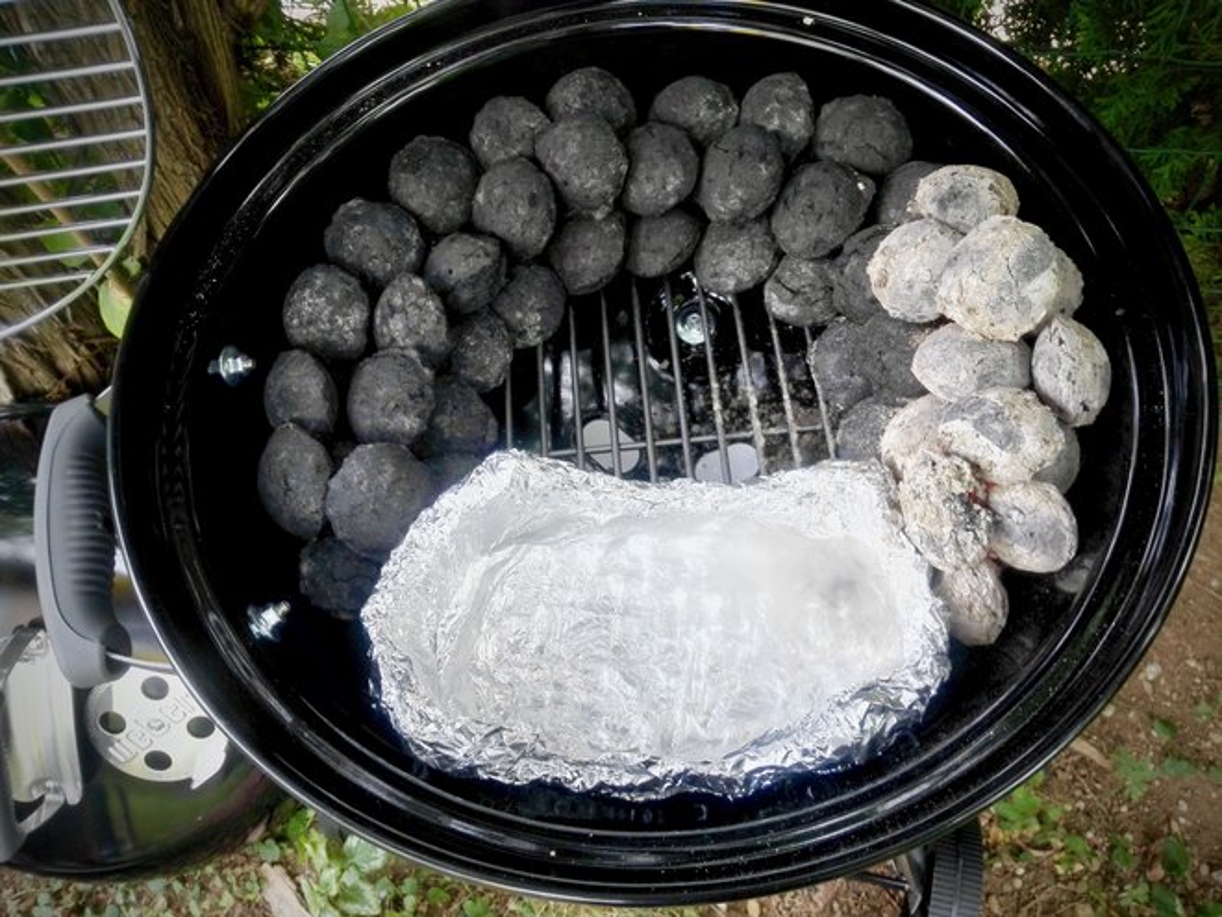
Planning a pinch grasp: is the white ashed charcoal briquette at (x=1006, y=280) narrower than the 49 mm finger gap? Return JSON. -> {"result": false}
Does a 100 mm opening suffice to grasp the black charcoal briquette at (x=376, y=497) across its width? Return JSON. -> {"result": true}
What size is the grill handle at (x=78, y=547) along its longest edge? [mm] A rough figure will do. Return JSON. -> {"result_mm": 148}
